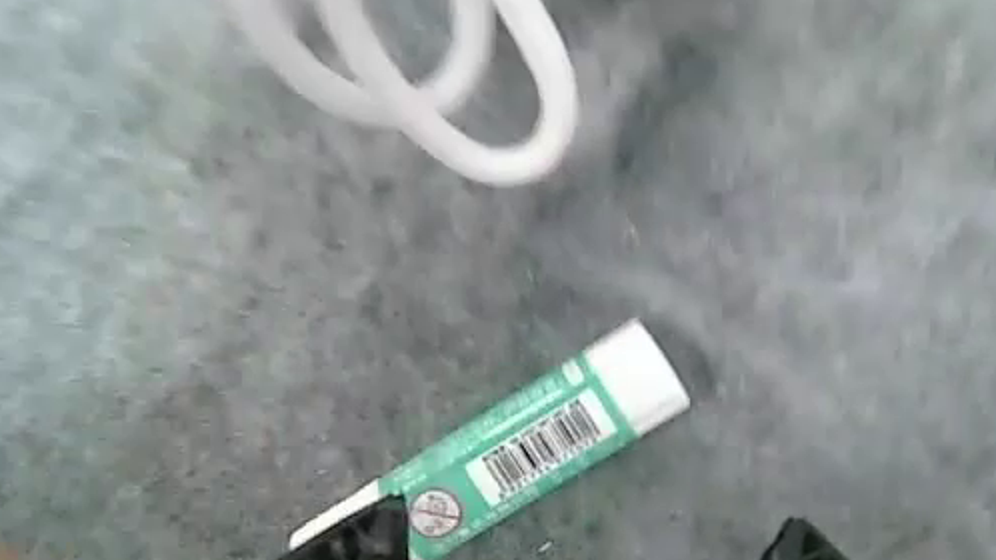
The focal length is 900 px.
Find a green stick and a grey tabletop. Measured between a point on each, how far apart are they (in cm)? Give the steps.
Green stick: at (505, 447), depth ≈ 17.2 cm
Grey tabletop: at (867, 201), depth ≈ 18.1 cm
Gap in the image plane ≈ 8.8 cm
Depth gap = 18.1 - 17.2 = 0.9 cm
Total distance = sqrt(gap in the image plane^2 + depth gap^2) = sqrt(8.8^2 + 0.9^2) = 8.8 cm
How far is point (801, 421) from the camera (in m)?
0.181
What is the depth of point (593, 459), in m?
0.178
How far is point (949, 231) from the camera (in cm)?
17.9
